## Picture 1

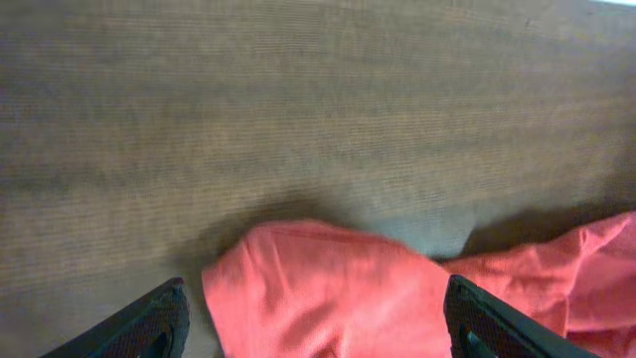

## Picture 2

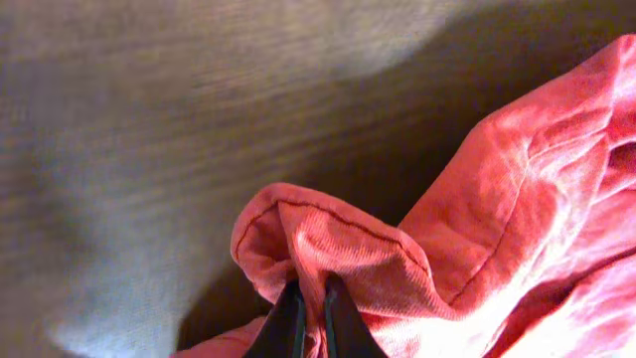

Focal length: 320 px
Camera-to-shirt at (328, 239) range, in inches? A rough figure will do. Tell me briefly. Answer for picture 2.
4 in.
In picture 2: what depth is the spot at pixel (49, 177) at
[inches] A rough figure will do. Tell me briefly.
Roughly 5 in from the viewpoint.
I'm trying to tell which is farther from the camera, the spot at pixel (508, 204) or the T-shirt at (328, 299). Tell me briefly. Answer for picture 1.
The spot at pixel (508, 204).
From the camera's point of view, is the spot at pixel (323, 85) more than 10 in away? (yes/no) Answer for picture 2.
No
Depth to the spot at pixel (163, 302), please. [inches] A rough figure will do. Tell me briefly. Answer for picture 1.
About 3 in from the camera.
